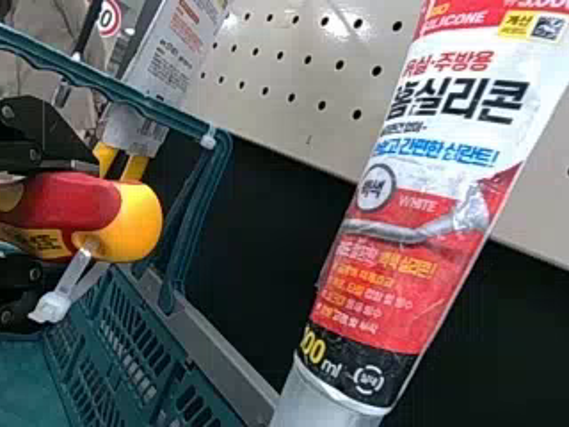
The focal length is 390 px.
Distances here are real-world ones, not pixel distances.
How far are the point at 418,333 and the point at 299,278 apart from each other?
0.551 feet

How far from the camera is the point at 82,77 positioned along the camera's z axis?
0.609 feet

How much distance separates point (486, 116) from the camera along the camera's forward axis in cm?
11.2

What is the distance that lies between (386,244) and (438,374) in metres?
0.14

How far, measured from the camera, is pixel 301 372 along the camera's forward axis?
129 mm

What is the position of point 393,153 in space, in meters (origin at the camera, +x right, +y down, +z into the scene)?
(0.034, -0.018, 0.122)

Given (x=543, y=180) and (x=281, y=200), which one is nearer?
(x=543, y=180)

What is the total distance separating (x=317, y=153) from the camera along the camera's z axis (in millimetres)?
264

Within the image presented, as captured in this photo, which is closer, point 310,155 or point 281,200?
point 310,155

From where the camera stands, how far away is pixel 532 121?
110 millimetres

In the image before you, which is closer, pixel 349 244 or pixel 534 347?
pixel 349 244

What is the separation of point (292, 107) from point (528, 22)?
0.19 meters

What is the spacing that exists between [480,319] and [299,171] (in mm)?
154

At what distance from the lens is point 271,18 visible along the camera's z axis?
32.0cm

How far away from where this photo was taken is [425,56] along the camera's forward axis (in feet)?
0.41

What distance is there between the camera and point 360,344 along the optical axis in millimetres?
118

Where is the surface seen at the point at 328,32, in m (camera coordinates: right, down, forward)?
(0.031, -0.129, 0.278)

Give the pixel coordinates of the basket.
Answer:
(139, 356)
